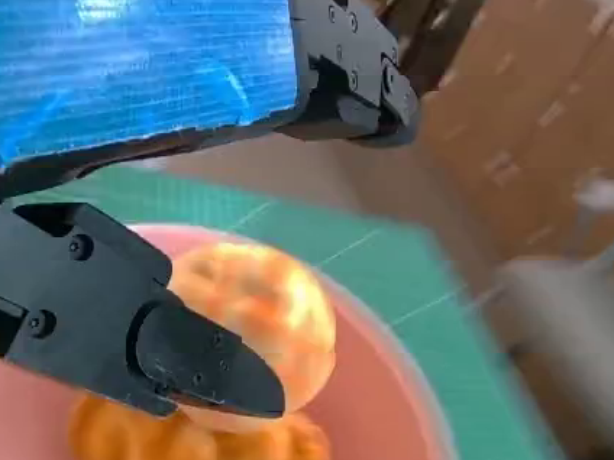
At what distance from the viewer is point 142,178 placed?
1.456ft

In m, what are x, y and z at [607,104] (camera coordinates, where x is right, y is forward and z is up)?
(0.926, 1.734, 0.386)

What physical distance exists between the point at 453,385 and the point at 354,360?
0.158 m

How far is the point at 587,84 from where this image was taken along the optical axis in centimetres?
179.8

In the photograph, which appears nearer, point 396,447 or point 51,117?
point 51,117

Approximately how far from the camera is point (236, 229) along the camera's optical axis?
436mm

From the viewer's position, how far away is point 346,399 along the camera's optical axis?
25.5cm

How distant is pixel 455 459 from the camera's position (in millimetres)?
336

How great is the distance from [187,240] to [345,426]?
110 millimetres

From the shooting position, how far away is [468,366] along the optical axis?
1.342 feet

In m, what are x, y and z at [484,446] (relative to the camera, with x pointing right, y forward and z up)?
(0.111, 0.356, -0.135)

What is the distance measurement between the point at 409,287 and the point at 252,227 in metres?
0.134

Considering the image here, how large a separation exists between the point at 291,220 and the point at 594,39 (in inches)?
67.58

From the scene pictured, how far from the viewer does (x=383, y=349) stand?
10.10 inches

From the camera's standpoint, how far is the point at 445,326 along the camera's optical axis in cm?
43.7

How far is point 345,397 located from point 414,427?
1.42 inches

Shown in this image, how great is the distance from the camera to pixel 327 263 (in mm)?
444

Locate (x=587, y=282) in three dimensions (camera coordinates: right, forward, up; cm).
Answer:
(59.3, 120.1, -11.1)

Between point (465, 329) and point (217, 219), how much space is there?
0.210m
